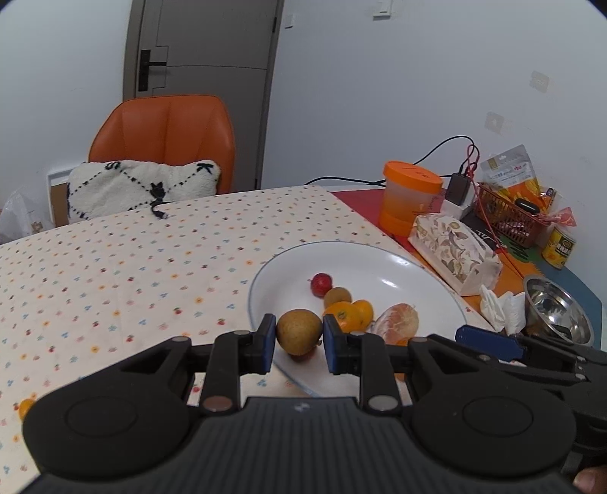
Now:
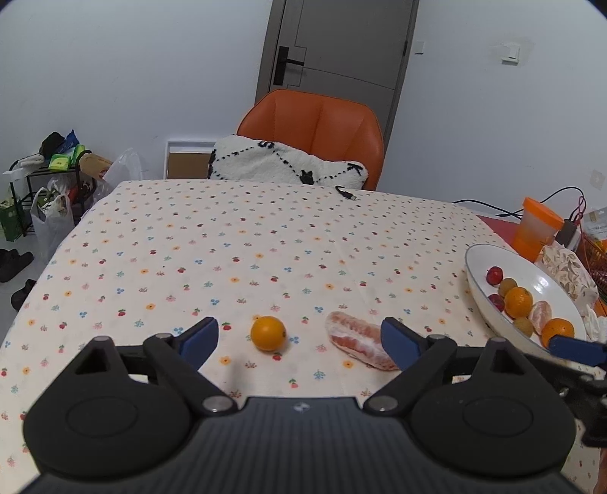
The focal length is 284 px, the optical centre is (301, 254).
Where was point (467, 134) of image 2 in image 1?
[342, 100]
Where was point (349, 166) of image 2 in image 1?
[199, 167]
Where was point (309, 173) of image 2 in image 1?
[159, 184]
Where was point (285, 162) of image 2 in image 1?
[133, 180]
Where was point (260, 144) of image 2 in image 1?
[107, 167]
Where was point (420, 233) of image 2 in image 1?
[234, 243]
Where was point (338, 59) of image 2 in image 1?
[202, 51]
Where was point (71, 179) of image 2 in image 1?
out of view
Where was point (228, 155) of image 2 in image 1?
[79, 186]
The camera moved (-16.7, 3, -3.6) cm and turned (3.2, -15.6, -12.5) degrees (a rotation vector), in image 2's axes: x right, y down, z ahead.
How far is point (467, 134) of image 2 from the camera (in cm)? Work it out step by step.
Same point in image 1: (342, 100)
Lens distortion: too large to triangulate
Estimated depth ≈ 105.1 cm
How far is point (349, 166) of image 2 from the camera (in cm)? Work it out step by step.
Same point in image 1: (199, 167)
Lens distortion: too large to triangulate
Estimated depth ≈ 80.2 cm
